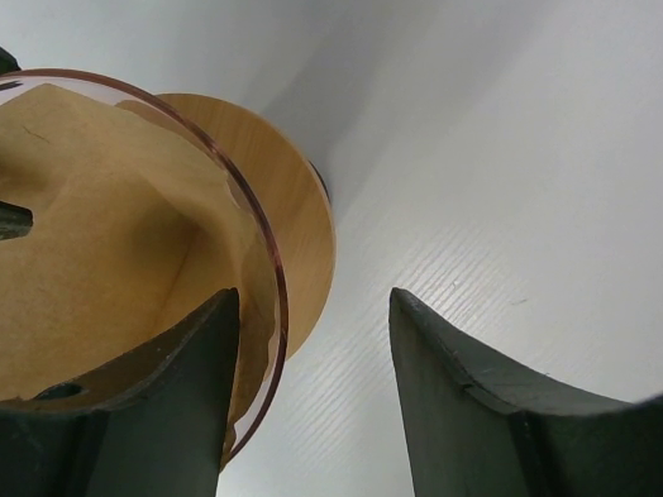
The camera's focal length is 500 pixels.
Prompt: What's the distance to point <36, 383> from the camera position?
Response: approx. 6.0 inches

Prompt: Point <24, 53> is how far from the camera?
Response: approx. 12.9 inches

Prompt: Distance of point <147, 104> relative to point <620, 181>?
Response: approx. 11.5 inches

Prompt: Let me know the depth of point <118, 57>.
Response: approx. 12.7 inches

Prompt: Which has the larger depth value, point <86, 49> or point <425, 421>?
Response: point <86, 49>

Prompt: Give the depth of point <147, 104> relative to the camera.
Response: approx. 4.4 inches

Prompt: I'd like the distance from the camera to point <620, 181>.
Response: approx. 12.1 inches

